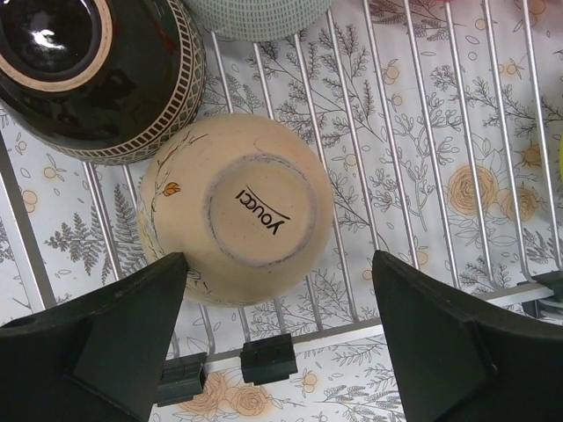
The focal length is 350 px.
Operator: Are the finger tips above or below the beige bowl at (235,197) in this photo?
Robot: Below
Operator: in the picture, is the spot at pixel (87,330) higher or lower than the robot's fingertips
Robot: Lower
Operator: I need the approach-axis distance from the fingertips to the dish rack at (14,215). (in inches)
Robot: 0.9 in
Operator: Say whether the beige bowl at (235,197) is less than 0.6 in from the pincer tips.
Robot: No
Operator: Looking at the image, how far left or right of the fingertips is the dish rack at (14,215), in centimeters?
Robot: Left: 12.7 cm
